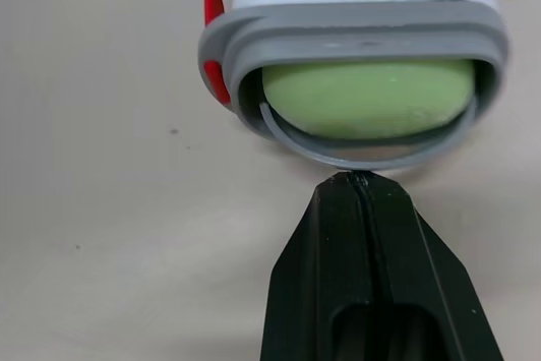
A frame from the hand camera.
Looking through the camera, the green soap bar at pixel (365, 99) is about 0.083m away.
